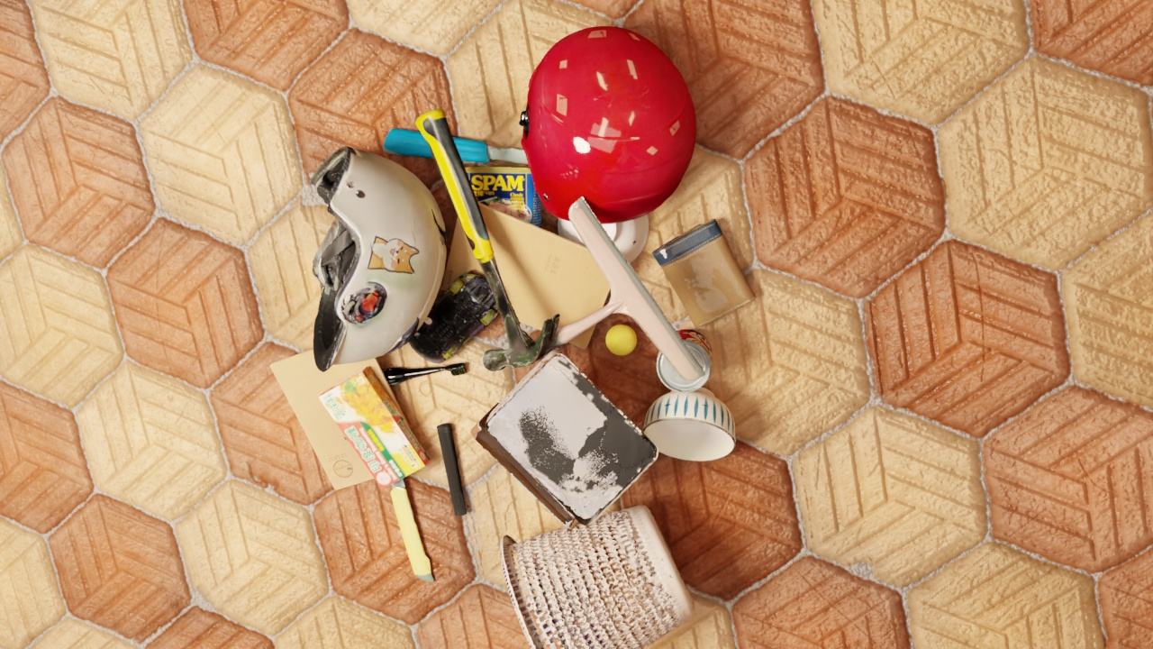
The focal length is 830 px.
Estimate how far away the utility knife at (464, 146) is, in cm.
107.1
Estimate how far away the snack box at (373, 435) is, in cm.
112.4
